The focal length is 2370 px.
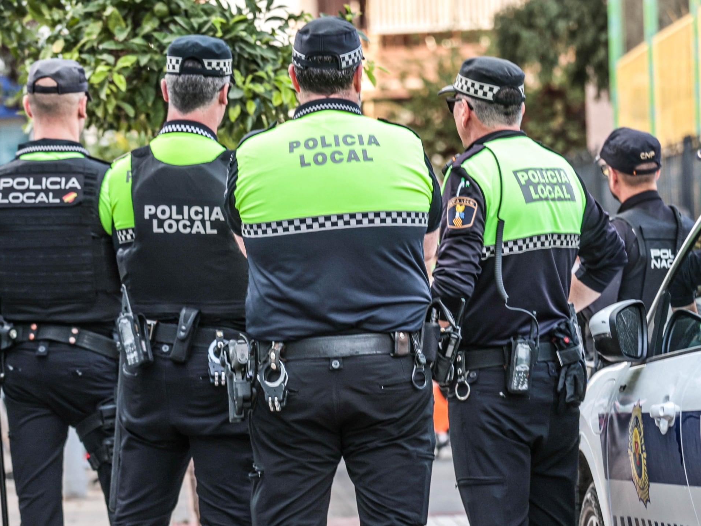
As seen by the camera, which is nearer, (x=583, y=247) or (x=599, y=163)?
(x=583, y=247)

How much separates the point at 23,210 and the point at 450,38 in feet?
178

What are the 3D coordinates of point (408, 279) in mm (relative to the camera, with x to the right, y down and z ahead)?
(165, 46, 6721)

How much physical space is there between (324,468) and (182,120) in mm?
2044

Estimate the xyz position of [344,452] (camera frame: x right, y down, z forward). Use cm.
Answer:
(-2, 54, 676)

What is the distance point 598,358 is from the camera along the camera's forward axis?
949cm

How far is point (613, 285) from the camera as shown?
403 inches

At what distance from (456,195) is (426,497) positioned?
142 cm

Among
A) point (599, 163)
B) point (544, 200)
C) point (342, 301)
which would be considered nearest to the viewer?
point (342, 301)

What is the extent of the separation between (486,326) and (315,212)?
1.52m

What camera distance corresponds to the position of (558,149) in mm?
56074

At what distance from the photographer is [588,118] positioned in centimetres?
5600

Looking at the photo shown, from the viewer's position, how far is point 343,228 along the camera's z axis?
653 centimetres

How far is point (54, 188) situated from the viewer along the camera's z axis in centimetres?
920

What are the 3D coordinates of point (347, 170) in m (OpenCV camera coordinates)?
(-0.01, -0.26, 6.58)

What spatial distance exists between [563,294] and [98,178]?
6.83 ft

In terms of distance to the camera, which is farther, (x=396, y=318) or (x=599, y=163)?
(x=599, y=163)

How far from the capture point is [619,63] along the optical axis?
1515 inches

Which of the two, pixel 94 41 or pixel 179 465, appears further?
pixel 94 41

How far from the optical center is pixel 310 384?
21.2ft

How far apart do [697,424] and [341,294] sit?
1.08m

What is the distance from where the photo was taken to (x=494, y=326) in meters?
7.89

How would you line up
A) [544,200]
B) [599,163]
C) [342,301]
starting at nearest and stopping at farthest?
[342,301] → [544,200] → [599,163]
